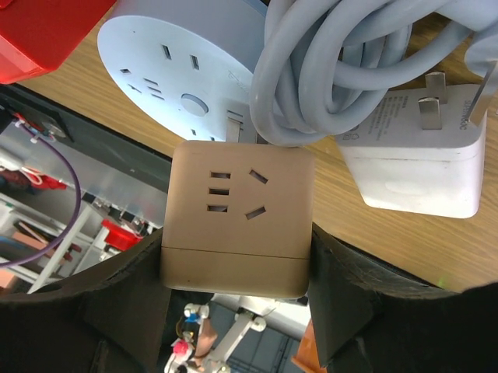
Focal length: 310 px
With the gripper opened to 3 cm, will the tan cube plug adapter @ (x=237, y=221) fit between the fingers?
Nope.
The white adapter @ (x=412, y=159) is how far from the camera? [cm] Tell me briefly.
Somewhere near 12.4 cm.
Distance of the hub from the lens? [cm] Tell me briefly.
Somewhere near 12.8 cm.
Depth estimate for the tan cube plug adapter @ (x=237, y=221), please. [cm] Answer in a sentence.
It's 11.7 cm away.
